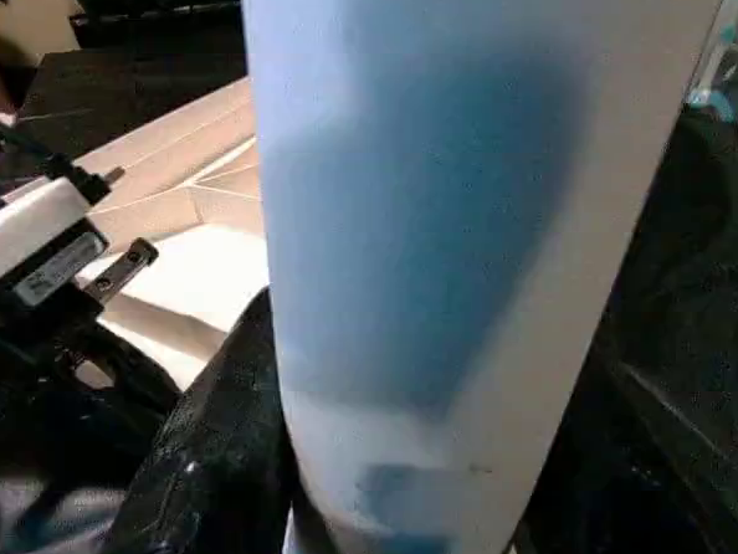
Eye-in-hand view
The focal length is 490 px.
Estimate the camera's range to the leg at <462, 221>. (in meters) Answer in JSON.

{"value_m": 0.046}

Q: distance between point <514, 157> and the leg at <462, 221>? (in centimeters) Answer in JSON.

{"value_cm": 0.7}

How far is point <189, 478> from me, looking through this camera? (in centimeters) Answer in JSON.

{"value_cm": 5.7}

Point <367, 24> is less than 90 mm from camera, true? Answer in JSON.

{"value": true}

